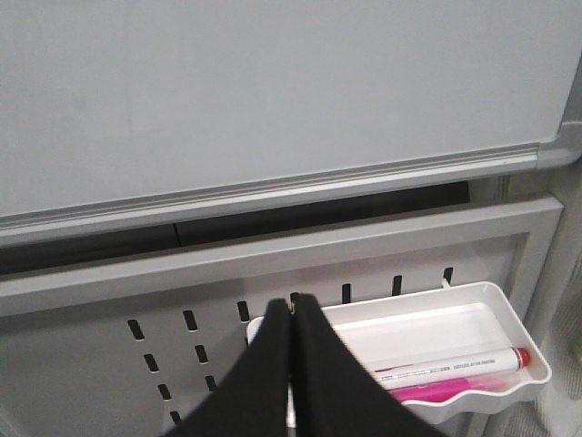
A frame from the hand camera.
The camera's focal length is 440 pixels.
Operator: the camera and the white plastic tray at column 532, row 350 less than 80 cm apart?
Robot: yes
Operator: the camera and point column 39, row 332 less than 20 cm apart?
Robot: no
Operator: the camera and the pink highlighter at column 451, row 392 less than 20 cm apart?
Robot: no
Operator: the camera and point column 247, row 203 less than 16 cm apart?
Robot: no
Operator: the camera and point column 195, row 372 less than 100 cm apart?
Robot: yes
